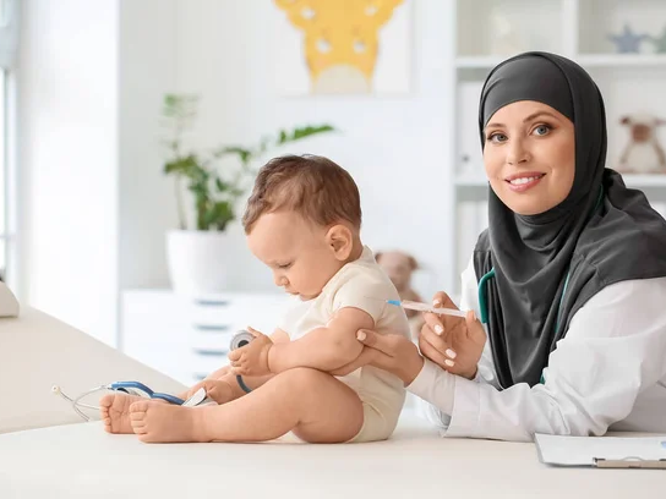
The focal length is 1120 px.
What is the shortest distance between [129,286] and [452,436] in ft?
9.90

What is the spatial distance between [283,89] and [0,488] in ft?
11.2

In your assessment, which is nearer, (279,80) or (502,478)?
(502,478)

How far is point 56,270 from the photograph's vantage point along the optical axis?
4.60 m

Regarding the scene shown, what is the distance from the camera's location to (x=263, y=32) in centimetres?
467

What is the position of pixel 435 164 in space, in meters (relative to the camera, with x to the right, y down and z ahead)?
(0.41, -0.34, 4.48)

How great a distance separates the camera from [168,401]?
5.56 feet

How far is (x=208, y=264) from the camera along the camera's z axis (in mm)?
4315

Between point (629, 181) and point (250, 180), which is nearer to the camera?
point (629, 181)

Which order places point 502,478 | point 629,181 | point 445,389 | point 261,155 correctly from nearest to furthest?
point 502,478 → point 445,389 → point 629,181 → point 261,155

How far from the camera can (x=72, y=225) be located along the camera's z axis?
453 cm

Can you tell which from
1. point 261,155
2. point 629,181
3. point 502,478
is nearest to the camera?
point 502,478

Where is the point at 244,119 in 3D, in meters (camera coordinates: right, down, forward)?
(-0.37, -0.55, 4.72)

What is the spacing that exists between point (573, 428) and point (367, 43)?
10.2 ft

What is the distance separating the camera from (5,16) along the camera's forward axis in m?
4.58

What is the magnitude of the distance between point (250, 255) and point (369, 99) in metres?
0.82

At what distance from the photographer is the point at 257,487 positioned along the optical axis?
131 cm

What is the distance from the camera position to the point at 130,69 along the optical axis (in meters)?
4.47

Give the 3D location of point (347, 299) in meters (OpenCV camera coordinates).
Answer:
(0.02, 0.07, 1.57)

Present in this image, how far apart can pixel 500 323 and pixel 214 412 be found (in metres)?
0.55

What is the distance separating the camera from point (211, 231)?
172 inches

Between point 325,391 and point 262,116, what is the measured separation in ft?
10.7
